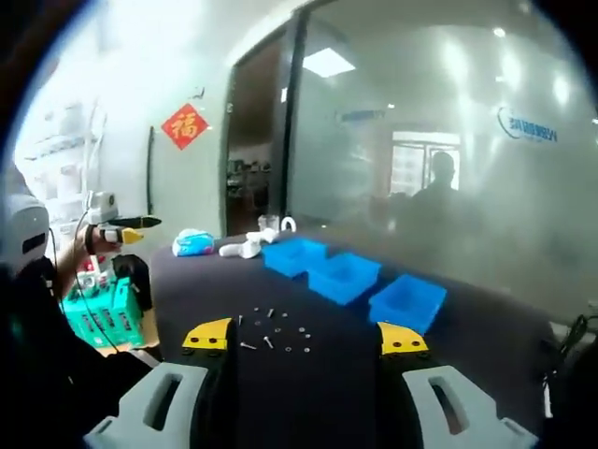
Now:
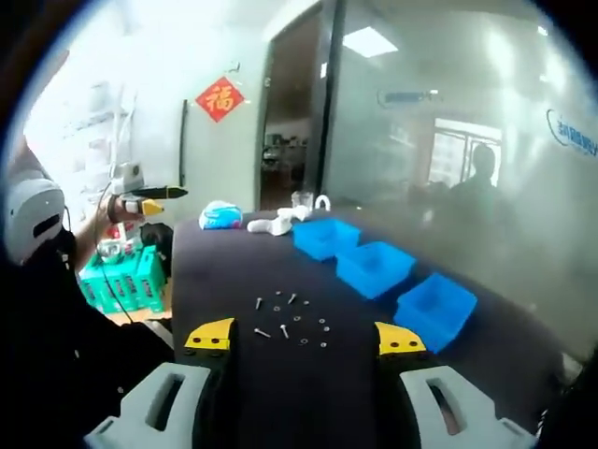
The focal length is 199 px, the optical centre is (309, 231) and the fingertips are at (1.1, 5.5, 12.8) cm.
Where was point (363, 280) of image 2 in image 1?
[335, 288]
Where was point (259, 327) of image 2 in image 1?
[244, 341]
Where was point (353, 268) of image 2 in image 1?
[324, 280]
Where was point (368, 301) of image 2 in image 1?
[342, 307]
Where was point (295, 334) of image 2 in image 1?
[279, 343]
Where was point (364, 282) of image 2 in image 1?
[336, 291]
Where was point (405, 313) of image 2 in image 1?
[379, 312]
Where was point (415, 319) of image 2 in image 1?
[389, 316]
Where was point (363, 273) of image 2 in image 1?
[334, 283]
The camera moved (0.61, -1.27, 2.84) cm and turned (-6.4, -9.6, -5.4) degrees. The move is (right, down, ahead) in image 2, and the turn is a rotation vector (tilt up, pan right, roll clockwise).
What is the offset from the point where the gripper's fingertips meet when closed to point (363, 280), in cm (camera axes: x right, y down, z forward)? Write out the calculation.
In image 1: (335, 288)
Lens distortion: small
Corrected for the turn = (335, 288) rotated by (6.4, 9.6, 5.4) degrees = (364, 270)
Disparity in y = 270 - 280 = -10 px
Pixels from centre = 270 - 231 = 39 px
Depth = (focal length * move down - pixels from centre * move ahead) / disparity = (199 * (-1.27) - 39 * 2.84) / (-10) = (-252.73 - 110.76) / (-10) = -363.49 / (-10) = 36.3 cm
Right of the camera ~ 10.4 cm
Down from the camera ~ 9.4 cm
From the fingertips = (right, down, depth) - fingertips = (10.4, 9.4, 36.3) - (1.1, 5.5, 12.8) = (9.3, 3.9, 23.5) cm
Between the fingers? no
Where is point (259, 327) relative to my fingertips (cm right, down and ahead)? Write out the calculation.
In image 1: (244, 341)
Lens distortion: too large to triangulate
Depth by eye ~ 27.3 cm
Right of the camera ~ -7.7 cm
Down from the camera ~ 14.8 cm
From the fingertips = (right, down, depth) - fingertips = (-7.7, 14.8, 27.3) - (1.1, 5.5, 12.8) = (-8.8, 9.3, 14.5) cm
Between the fingers? no
